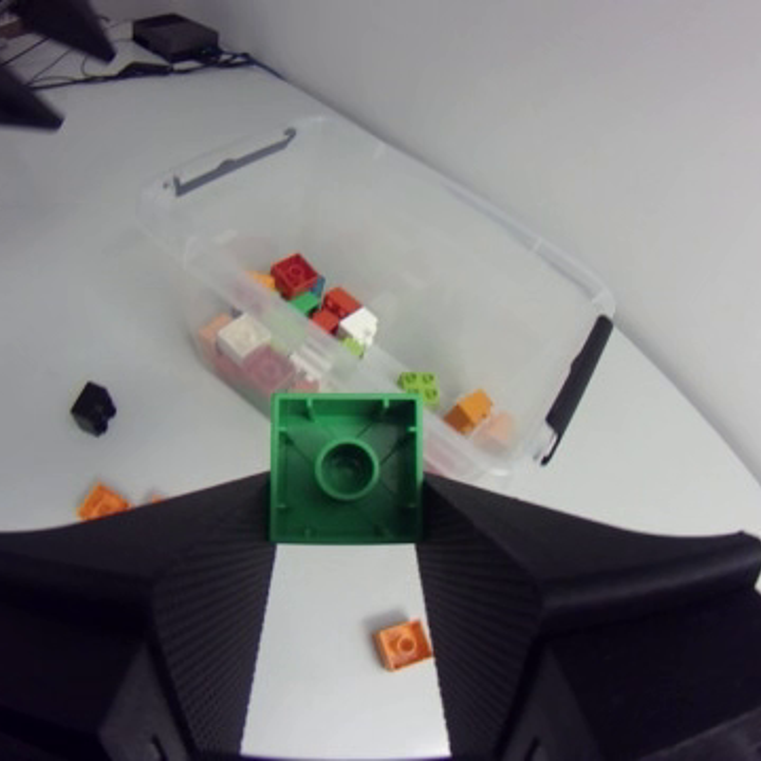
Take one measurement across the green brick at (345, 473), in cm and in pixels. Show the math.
Actual size ≈ 3.1 cm
Edges: (345, 396), (345, 542)
Size in the image = 542 - 396 = 146 px
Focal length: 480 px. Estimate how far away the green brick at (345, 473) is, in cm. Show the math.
Depth = focal length × actual size / size in the image = 480 × 3.1 / 146 = 10.2 cm
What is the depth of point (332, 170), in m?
0.382
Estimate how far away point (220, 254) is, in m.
0.247
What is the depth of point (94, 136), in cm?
60.8
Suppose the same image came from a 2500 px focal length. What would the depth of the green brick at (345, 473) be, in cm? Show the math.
Depth = focal length × actual size / size in the image = 2500 × 3.1 / 146 = 53.1 cm
